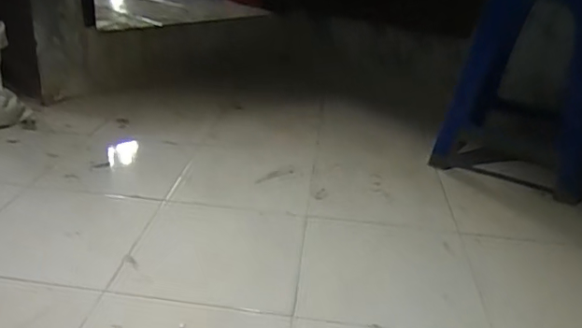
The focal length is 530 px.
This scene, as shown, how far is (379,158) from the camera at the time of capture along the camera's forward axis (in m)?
1.450

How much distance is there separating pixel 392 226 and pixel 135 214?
53.8 centimetres

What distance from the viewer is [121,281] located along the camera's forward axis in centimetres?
89.6

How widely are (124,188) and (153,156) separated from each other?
24.2 centimetres

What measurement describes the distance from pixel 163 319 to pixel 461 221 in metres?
0.658

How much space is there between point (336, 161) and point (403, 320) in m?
0.630

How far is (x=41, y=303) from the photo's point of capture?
0.822 m

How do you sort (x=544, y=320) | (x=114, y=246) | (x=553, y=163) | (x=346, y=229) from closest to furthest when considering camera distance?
(x=544, y=320)
(x=114, y=246)
(x=346, y=229)
(x=553, y=163)

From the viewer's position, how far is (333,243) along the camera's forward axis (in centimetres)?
105.8

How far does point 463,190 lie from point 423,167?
0.461ft

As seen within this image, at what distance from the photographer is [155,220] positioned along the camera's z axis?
1.093 m

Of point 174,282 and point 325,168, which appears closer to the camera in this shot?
point 174,282

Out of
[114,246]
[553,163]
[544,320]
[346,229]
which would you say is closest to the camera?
[544,320]

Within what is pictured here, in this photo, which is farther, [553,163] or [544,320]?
[553,163]

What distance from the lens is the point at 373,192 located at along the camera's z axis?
1.234 meters

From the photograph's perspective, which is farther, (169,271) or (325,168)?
(325,168)

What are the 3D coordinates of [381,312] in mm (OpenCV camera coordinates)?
(145, 239, 860)

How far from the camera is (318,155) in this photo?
56.81 inches

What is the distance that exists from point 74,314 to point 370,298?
0.482 meters

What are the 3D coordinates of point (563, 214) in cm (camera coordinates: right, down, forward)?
(60.1, 11.2, 120.2)

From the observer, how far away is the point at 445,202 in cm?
121.4

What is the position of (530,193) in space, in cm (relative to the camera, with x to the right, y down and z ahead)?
(56.0, 7.0, 127.4)

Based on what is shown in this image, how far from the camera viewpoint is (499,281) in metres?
0.960
